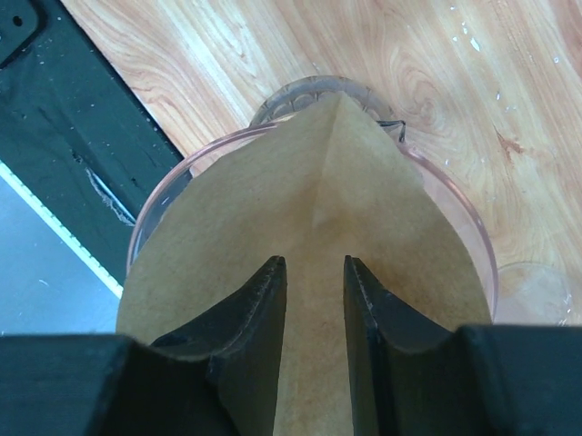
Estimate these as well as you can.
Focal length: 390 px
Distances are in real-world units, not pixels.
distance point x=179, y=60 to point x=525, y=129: 24.3 cm.
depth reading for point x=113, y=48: 27.3 cm.
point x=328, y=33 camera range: 25.2 cm.
